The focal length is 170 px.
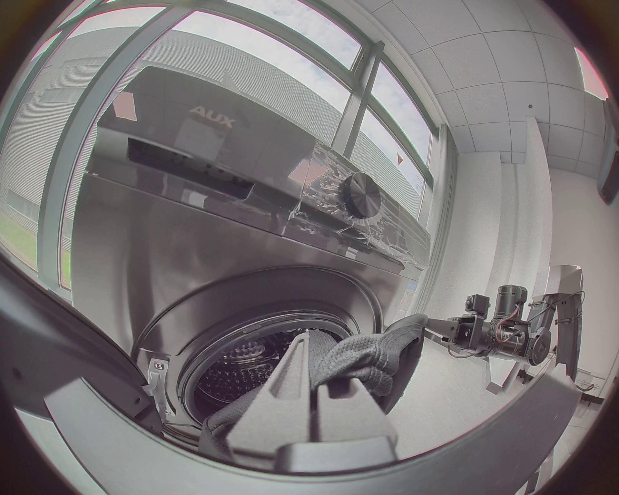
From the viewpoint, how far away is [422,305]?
1.759 meters

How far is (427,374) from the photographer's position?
1.071 m

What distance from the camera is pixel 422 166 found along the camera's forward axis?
1.570 meters

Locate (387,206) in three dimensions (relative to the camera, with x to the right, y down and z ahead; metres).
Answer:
(0.122, -0.065, 0.252)

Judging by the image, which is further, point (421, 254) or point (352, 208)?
point (421, 254)

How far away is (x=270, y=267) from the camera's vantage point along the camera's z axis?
0.180 m

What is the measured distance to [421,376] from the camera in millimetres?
1053

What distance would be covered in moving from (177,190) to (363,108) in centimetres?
139.7

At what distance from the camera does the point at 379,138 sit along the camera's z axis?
1.185m

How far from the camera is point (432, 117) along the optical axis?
162.8cm

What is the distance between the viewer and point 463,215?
5.839 ft

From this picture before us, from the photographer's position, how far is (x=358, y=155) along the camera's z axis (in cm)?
109.6

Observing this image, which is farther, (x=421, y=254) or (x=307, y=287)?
(x=421, y=254)

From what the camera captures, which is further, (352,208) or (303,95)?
(303,95)

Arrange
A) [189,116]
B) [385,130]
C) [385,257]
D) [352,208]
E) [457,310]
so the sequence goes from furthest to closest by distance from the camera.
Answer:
[457,310] → [385,130] → [385,257] → [352,208] → [189,116]

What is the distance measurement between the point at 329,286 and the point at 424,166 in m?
2.097

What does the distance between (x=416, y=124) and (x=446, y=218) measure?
3.972 ft

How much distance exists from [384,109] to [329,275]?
1.613m

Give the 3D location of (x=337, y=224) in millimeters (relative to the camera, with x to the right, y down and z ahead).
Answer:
(33, -28, 203)

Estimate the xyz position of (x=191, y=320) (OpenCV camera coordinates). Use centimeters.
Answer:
(-13.0, 8.0, 14.8)

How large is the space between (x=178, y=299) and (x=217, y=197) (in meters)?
0.109

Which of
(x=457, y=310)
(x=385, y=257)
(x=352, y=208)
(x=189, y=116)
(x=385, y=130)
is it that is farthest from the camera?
(x=457, y=310)

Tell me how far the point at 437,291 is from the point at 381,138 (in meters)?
1.948
